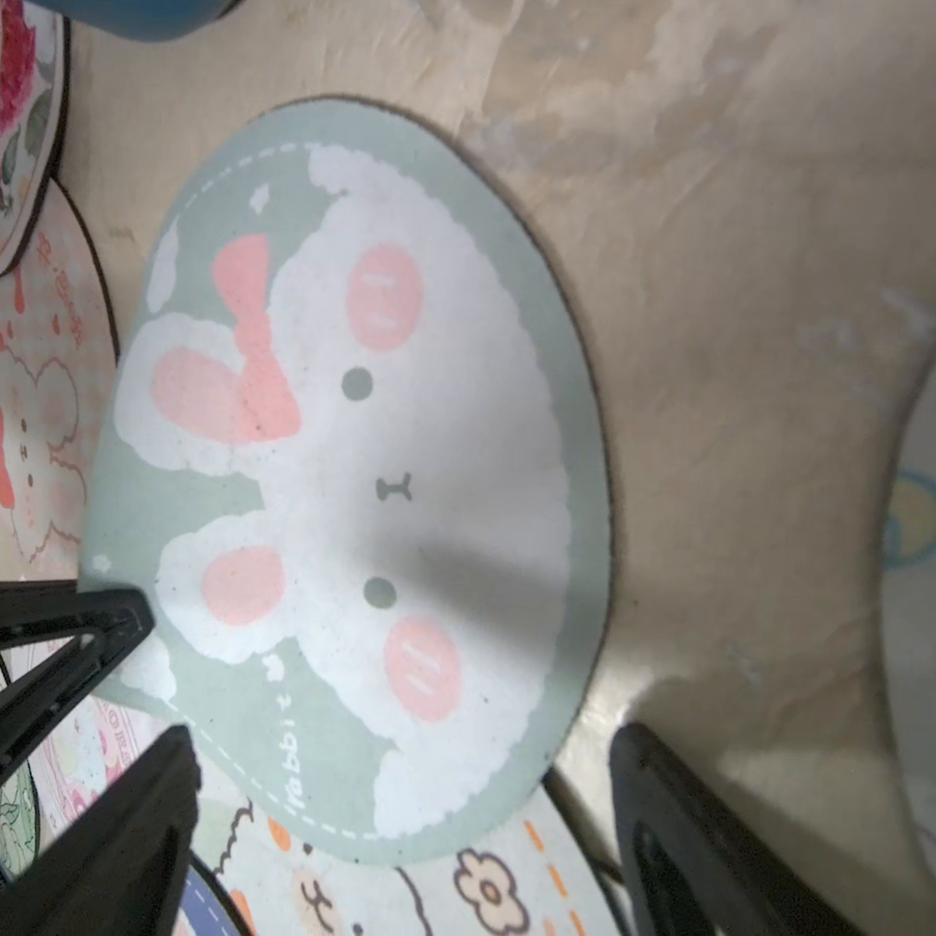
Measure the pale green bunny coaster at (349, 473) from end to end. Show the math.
Real size ≈ 17.2 cm
Opposite edges: (279, 820), (450, 151)
Size in the image = √((450 - 279)² + (820 - 151)²) = 691 px
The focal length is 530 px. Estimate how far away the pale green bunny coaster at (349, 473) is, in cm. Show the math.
Distance from the camera = focal length · real size / size in the image = 530 · 17.2 / 691 = 13.2 cm
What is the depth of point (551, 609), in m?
0.103
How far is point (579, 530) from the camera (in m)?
0.098
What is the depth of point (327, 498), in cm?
12.9
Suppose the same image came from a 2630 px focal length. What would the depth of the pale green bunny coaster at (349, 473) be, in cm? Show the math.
Distance from the camera = focal length · real size / size in the image = 2630 · 17.2 / 691 = 65.5 cm
